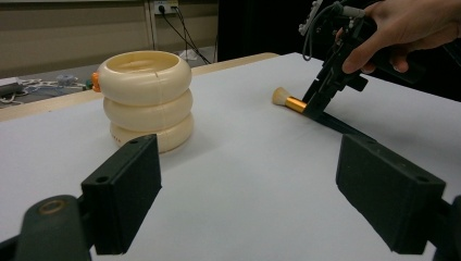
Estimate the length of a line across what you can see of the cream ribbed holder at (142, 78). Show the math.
Real span ≈ 9.4 cm
Edge pixels: (103, 104), (191, 100)
Span in the image = √((191 − 103)² + (104 − 100)²) = 88 px
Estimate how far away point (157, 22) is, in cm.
145.2
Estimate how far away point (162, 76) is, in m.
0.233
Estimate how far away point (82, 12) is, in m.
1.165
